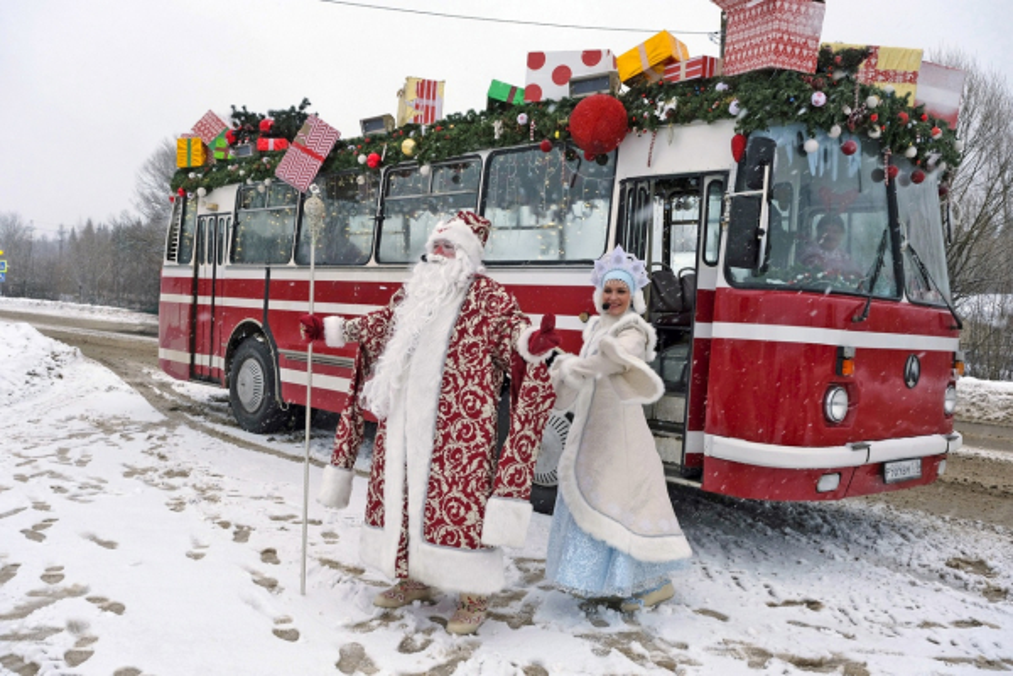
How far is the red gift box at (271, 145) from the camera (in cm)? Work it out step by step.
Edges: (256, 144), (289, 144)
Actual size ≈ 36.5 cm
Size in pixels = 289 − 256 = 33 px
Focal length ≈ 750 px
Distance = focal length × actual size ÷ size in pixels = 750 × 36.5 ÷ 33 = 829.5 cm
